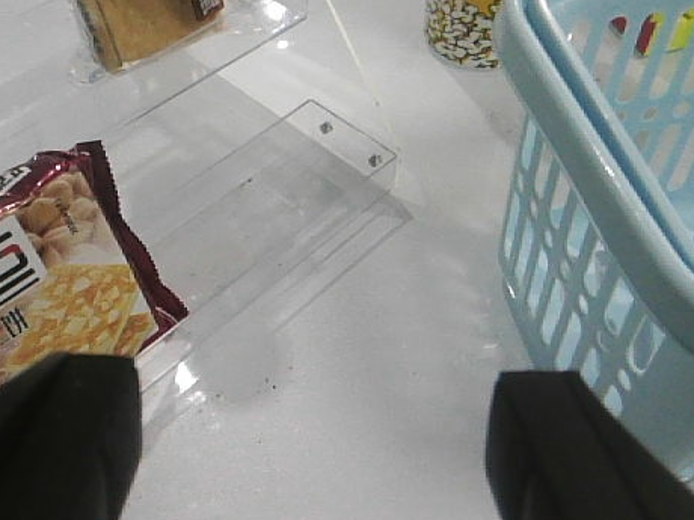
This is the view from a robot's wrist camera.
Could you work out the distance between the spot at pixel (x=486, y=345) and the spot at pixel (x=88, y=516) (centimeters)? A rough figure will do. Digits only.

36

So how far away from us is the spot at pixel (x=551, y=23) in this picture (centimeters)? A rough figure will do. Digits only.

30

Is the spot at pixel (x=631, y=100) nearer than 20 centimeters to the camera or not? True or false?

False.

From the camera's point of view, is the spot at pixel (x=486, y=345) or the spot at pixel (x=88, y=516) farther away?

spot at pixel (x=486, y=345)

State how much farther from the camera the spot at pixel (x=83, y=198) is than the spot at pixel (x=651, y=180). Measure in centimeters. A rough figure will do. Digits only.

8

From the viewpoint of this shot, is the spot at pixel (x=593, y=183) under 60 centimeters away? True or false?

True.

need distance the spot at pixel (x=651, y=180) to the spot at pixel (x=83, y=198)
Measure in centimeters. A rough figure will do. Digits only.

23

